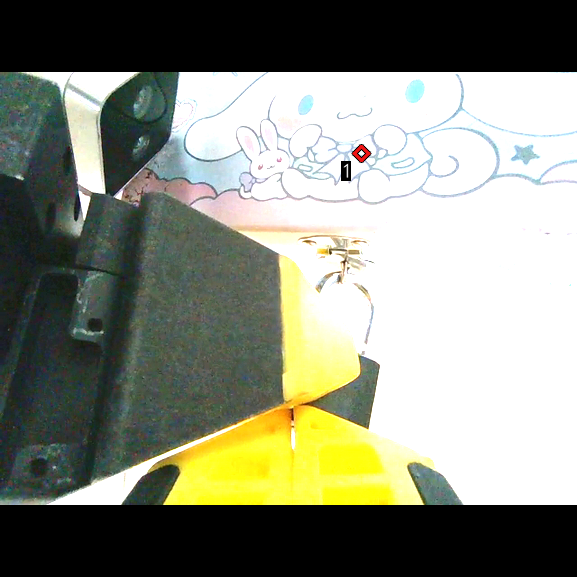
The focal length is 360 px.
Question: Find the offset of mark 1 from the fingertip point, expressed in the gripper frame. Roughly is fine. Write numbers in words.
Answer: two centimetres to the right / six centimetres up / four centimetres forward

